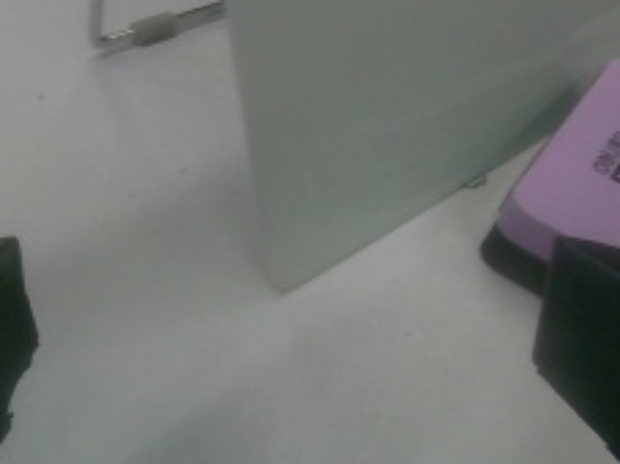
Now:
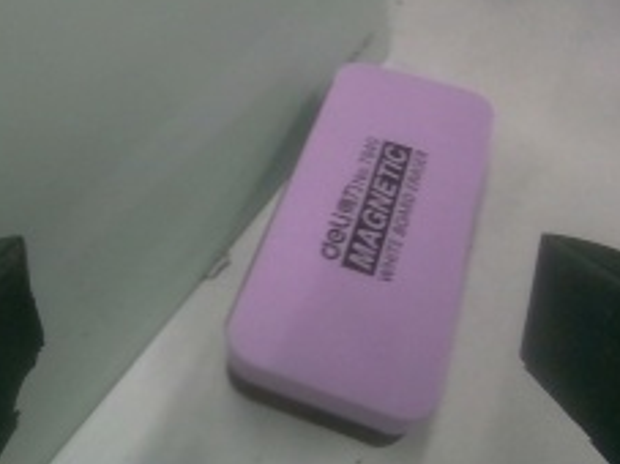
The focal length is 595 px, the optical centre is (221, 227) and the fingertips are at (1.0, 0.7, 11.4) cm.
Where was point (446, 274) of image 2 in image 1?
out of view
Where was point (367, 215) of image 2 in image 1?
out of view
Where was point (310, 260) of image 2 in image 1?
[582, 169]
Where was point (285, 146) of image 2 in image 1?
[547, 112]
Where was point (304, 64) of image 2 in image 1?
[568, 64]
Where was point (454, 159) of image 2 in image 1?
out of view
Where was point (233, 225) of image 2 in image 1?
[493, 158]
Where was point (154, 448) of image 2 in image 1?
[415, 280]
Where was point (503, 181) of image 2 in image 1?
out of view
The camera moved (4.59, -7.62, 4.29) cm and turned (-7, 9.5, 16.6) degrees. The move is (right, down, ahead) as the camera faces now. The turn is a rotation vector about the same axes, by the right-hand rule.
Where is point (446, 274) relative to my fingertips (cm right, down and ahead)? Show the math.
Match in image 1: out of view, so can't triangulate
Estimated depth ≈ 14.9 cm
Right of the camera = (x - centre x) · depth / focal length = (446 - 221) · 14.9 / 595 = 5.6 cm
Down from the camera = (y - centre y) · depth / focal length = (274 - 227) · 14.9 / 595 = 1.2 cm
From the fingertips = (right, down, depth) - fingertips = (5.6, 1.2, 14.9) - (1.0, 0.7, 11.4) = (4.6, 0.5, 3.5) cm
Would the fingertips close on that exact spot? no
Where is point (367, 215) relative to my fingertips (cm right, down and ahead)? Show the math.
Match in image 1: out of view, so can't triangulate
Estimated depth ≈ 15.8 cm
Right of the camera = (x - centre x) · depth / focal length = (367 - 221) · 15.8 / 595 = 3.9 cm
Down from the camera = (y - centre y) · depth / focal length = (215 - 227) · 15.8 / 595 = -0.3 cm
From the fingertips = (right, down, depth) - fingertips = (3.9, -0.3, 15.8) - (1.0, 0.7, 11.4) = (2.9, -1.0, 4.4) cm
Would the fingertips close on that exact spot? no
